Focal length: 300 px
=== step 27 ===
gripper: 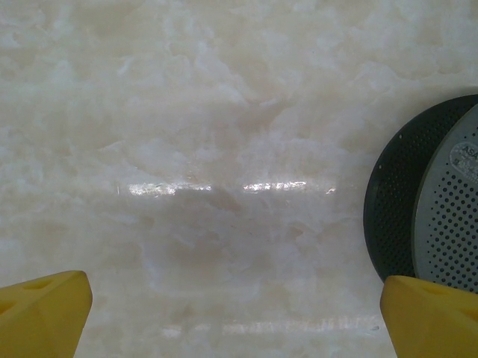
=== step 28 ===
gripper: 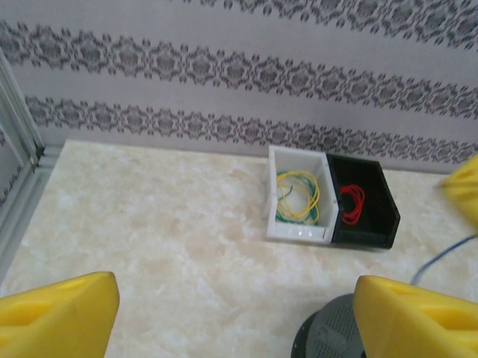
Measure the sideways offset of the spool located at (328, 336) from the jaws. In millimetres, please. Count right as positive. +126
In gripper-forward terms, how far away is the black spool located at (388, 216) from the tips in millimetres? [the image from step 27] 138
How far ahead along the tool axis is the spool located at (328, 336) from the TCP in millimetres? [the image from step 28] 193
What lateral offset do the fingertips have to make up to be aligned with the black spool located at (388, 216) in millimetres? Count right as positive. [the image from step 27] +127
